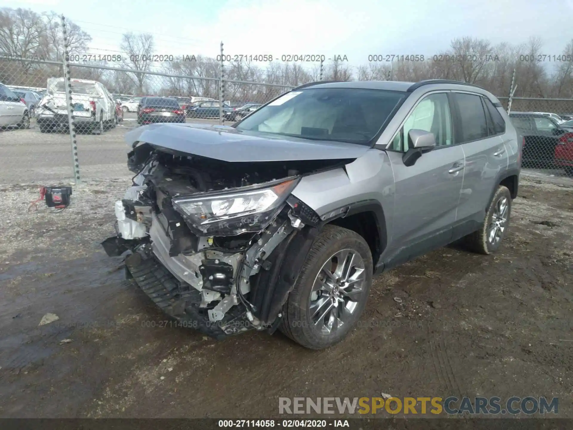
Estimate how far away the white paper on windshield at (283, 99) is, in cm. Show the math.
Edges: (268, 104), (301, 92)
Physical size ≈ 37.3 cm
Size in the image = √((301 - 268)² + (104 - 92)²) = 35 px
Focal length ≈ 420 px
Distance = focal length · physical size / size in the image = 420 · 37.3 / 35 = 447.6 cm
